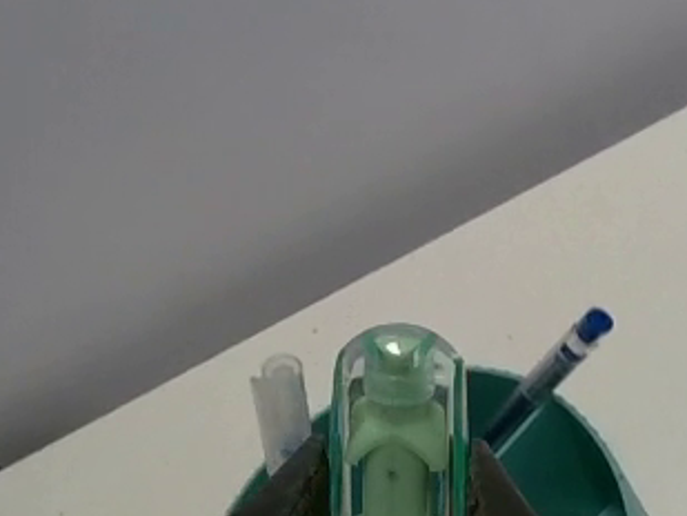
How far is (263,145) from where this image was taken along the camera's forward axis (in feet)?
1.595

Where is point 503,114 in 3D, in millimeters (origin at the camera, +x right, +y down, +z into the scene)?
(90, -79, 490)

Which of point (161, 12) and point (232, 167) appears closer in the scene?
point (161, 12)

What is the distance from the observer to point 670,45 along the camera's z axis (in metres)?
0.476

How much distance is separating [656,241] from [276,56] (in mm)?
209

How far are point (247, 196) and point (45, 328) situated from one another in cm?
15.3

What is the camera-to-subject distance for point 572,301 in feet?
1.329

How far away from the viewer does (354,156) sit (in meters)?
0.497

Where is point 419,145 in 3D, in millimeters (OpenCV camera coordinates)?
(43, -62, 496)

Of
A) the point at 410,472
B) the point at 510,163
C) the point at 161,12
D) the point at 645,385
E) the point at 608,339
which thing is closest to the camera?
the point at 410,472

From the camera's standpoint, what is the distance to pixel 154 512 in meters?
0.459

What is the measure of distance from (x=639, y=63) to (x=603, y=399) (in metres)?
0.213

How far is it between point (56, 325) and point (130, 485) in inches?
4.58

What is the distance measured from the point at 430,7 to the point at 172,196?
17.2 cm

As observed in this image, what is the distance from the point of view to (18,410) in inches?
22.88

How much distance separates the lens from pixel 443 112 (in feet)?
1.594

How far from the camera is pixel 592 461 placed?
0.826 ft

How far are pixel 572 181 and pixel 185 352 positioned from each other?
265 millimetres

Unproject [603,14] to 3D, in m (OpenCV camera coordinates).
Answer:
(0.137, -0.127, 0.463)

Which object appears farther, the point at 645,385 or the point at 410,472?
the point at 645,385

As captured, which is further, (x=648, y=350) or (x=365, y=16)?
(x=365, y=16)

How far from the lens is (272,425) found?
245 mm

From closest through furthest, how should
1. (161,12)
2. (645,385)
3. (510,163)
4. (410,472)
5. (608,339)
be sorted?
1. (410,472)
2. (645,385)
3. (608,339)
4. (161,12)
5. (510,163)
